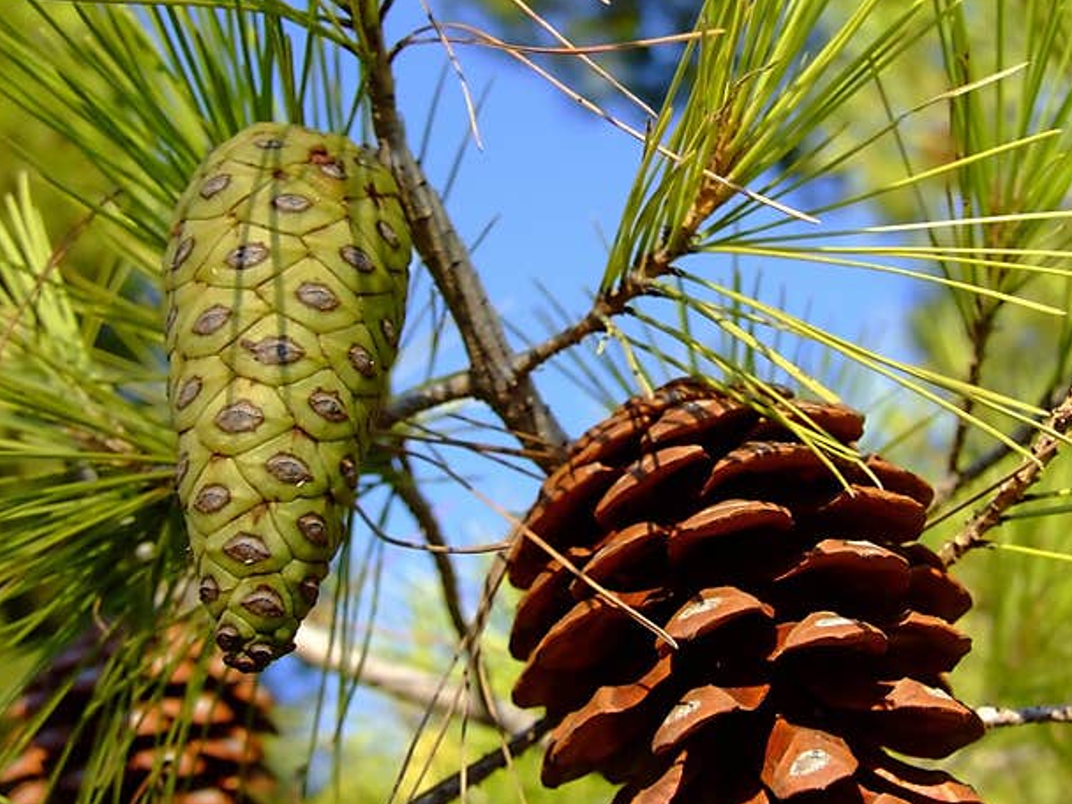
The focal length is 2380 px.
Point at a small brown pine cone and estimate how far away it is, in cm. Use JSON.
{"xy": [746, 660], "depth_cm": 36.2}
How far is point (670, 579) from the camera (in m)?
0.368
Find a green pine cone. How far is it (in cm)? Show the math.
Location: (275, 367)
Edge pixels: (249, 669), (302, 129)
Size in the image = √((302 - 249)² + (669 - 129)²) = 543 px
Physical size ≈ 8.0 cm
Depth = focal length × physical size / size in the image = 2380 × 8.0 / 543 = 35.1 cm
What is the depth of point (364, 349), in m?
0.358
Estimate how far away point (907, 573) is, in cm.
35.8
